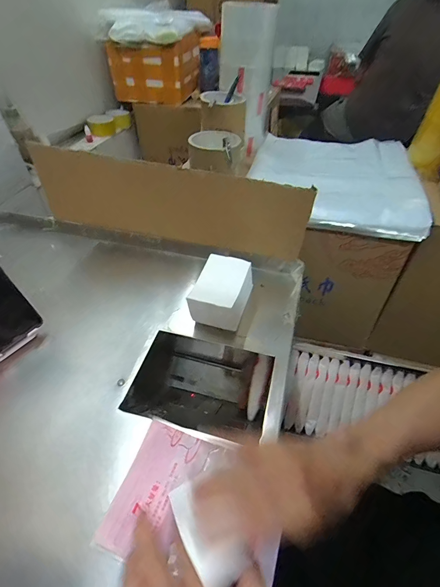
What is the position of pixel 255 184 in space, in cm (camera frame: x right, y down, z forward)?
(5.3, -16.1, 45.2)

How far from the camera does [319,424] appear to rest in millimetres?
443

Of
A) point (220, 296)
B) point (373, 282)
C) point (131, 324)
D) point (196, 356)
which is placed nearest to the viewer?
point (220, 296)

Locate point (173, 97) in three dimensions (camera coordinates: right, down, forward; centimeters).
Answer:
(-16.3, -69.0, 107.4)

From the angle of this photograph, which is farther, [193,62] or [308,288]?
[193,62]

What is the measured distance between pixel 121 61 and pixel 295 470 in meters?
1.27

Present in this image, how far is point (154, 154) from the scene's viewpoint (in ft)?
4.56

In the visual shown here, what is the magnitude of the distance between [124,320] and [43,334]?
11.6 centimetres

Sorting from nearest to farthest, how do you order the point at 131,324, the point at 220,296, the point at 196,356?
the point at 220,296
the point at 131,324
the point at 196,356

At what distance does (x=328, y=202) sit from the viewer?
572 mm

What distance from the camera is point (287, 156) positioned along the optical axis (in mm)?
698

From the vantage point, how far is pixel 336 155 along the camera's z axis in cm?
71.9

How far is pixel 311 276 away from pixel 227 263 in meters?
0.29

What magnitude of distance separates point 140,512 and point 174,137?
136.8 centimetres

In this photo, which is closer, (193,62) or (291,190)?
(291,190)

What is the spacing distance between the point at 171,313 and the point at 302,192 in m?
0.26

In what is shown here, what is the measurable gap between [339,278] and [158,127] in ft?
3.52

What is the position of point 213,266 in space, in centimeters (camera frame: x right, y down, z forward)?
(-1.0, -4.1, 45.7)

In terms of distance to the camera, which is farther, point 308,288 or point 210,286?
point 308,288

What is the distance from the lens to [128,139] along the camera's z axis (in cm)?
118.6

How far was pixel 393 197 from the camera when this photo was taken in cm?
55.1

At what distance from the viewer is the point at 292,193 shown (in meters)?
0.44

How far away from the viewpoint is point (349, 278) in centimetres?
64.8
